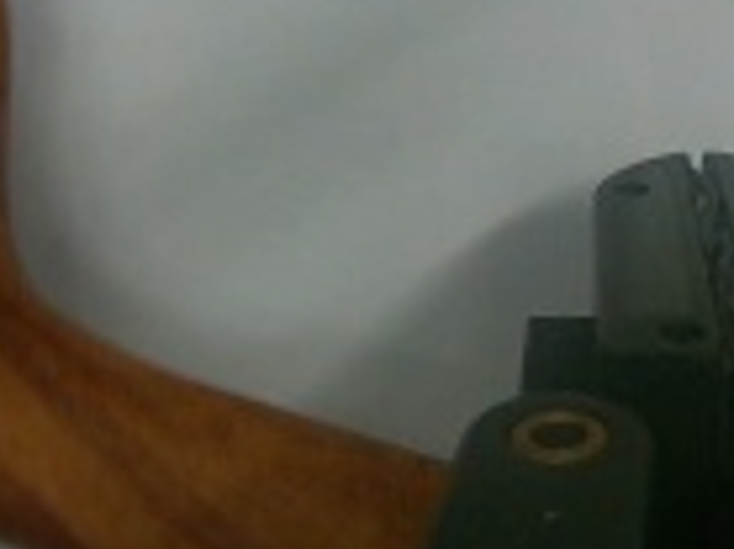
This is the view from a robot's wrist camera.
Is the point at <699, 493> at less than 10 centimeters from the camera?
Yes
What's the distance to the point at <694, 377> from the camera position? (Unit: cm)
About 7.3 centimeters
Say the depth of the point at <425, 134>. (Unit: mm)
About 116 millimeters
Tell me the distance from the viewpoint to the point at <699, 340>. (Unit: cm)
About 7.4 centimeters
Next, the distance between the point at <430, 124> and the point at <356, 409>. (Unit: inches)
About 1.2 inches
